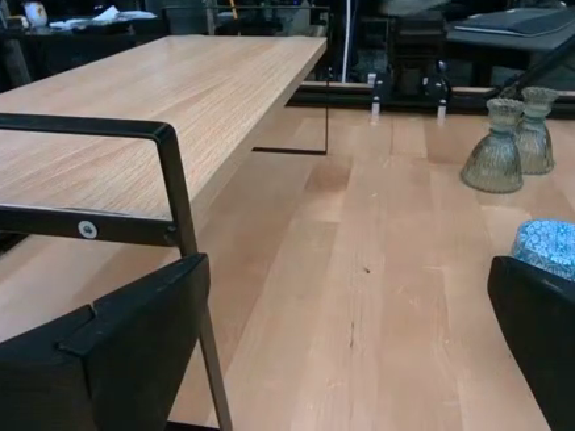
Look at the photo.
Operator: If I wanted my jaws lined up with the blue holder at column 557, row 246, how far would I slide sideways, in millimetres? Roughly is fine.
Robot: Right: 181 mm.
Operator: How far in front of the tool tip does the blue holder at column 557, row 246 sit along the tool axis, ignoring sideways offset, in millimetres? Roughly is fine.
Robot: Roughly 197 mm.
